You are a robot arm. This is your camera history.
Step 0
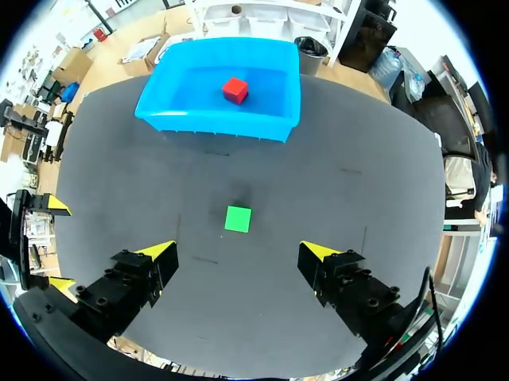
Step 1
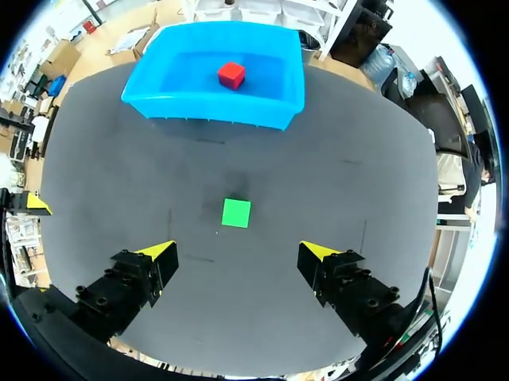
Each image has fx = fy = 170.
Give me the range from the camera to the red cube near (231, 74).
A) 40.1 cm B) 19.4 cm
B
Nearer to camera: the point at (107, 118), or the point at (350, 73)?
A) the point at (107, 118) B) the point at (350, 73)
A
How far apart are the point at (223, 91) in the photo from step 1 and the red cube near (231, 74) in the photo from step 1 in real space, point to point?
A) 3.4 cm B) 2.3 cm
A
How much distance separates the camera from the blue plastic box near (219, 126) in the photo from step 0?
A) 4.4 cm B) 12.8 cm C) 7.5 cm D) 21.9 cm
D
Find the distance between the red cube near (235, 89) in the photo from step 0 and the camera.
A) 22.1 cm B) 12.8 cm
A
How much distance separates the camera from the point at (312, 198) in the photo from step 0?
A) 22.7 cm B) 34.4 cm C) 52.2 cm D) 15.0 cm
A
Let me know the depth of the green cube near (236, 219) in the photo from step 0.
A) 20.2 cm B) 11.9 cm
A
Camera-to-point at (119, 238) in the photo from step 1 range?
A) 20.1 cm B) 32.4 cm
A
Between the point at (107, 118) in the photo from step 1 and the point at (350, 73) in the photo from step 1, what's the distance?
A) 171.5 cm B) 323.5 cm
A
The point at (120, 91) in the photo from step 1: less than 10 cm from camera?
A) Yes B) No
B
